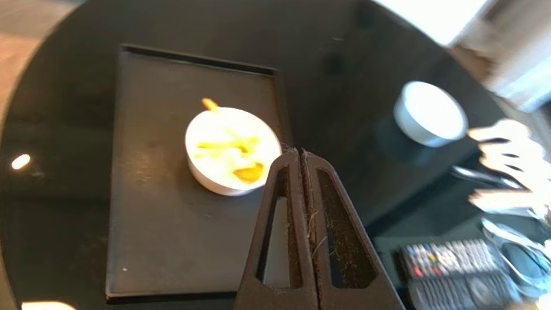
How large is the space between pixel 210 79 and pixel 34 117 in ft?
0.819

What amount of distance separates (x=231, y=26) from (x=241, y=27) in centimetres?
2.1

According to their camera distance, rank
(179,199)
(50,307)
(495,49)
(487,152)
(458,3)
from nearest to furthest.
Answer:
(50,307), (179,199), (487,152), (458,3), (495,49)

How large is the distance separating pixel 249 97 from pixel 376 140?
0.233 meters

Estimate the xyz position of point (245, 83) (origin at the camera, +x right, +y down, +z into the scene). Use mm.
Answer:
(-49, -114, 654)

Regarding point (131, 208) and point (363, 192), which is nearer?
point (131, 208)

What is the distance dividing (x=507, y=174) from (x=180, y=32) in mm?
639

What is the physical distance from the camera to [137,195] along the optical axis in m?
0.482

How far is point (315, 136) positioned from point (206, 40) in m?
0.243

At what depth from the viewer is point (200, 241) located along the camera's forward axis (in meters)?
0.475

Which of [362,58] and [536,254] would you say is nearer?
[536,254]

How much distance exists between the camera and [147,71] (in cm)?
59.2

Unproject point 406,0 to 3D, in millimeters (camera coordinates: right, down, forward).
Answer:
(406, -477, 1274)

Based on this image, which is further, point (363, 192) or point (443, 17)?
point (443, 17)

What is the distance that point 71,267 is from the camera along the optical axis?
16.37 inches

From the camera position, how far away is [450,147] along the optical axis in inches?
29.37

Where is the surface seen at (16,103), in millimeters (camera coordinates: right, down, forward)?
(-320, -64, 491)

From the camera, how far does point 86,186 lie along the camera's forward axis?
0.467 metres

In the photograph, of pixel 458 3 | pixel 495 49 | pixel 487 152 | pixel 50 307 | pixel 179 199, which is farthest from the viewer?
pixel 495 49

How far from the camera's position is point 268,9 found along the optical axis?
0.786 m

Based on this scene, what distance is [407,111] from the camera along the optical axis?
695mm

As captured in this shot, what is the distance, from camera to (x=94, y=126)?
0.511 m

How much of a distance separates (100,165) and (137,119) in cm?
8.6
